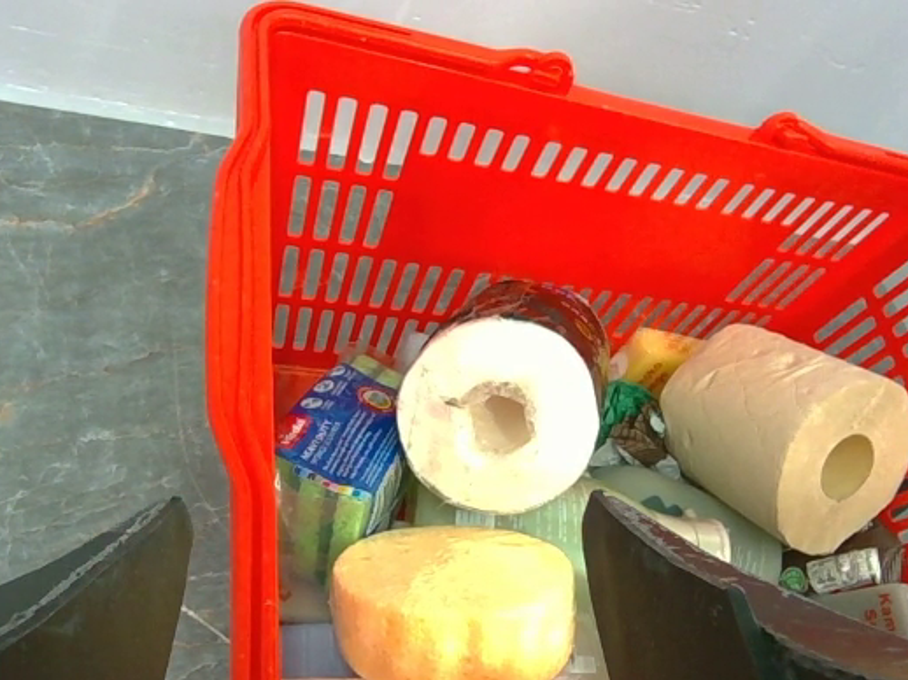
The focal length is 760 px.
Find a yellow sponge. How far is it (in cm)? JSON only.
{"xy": [451, 610], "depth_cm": 29.7}
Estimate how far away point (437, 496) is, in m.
0.410
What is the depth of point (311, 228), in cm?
42.3
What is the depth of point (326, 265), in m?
0.450
